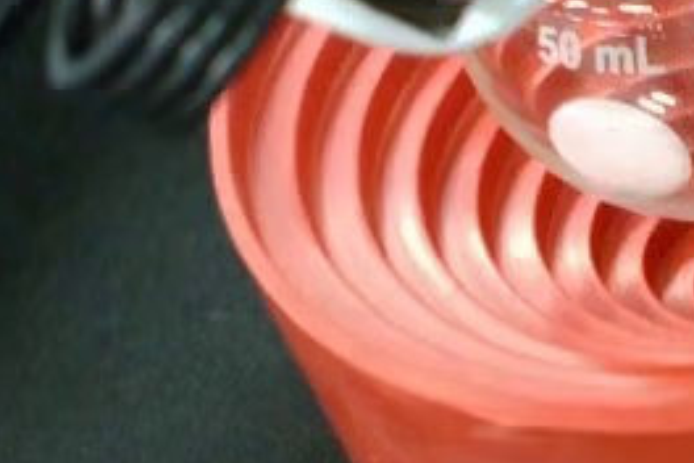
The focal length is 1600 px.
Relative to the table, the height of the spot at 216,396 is 0.0 in.
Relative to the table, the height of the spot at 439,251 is 1.2 in.
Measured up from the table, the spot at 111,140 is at 0.0 in.
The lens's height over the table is 5.7 in.
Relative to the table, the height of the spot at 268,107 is 1.7 in.
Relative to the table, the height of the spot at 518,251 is 1.1 in.
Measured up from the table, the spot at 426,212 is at 1.2 in.
